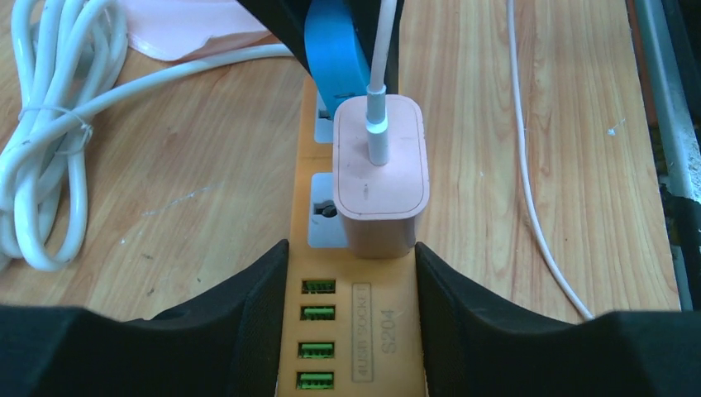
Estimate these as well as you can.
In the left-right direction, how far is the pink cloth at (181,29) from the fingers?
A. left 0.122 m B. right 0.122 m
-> A
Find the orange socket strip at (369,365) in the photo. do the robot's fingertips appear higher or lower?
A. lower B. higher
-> B
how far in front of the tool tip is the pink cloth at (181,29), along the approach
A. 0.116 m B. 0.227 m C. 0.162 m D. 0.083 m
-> C
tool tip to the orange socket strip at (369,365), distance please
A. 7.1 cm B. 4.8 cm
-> B
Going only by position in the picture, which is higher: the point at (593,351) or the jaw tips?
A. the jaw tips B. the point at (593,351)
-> A
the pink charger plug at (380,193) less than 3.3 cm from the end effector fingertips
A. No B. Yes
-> A
